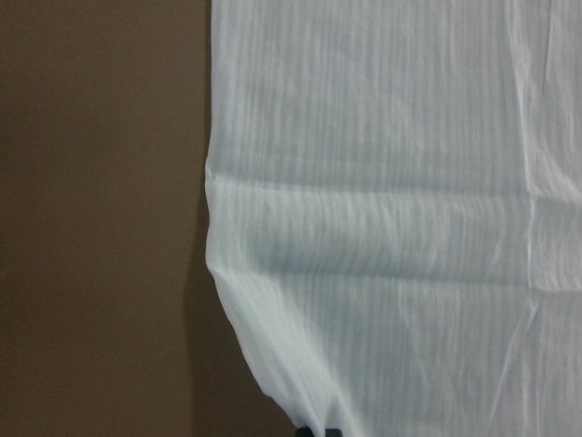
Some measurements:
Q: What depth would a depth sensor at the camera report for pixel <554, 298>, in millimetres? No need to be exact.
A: ~203 mm
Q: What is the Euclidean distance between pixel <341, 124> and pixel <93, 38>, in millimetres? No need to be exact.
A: ~118 mm
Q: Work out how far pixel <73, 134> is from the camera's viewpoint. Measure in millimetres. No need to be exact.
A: ~185 mm
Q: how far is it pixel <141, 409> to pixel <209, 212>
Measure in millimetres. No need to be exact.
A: ~84 mm
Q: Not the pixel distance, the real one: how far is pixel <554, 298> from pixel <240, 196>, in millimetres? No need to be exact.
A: ~153 mm
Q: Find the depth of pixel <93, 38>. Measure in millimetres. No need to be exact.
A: ~193 mm
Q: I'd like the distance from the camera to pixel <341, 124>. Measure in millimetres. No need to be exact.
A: ~201 mm
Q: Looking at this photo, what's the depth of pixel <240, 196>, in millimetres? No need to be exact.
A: ~190 mm
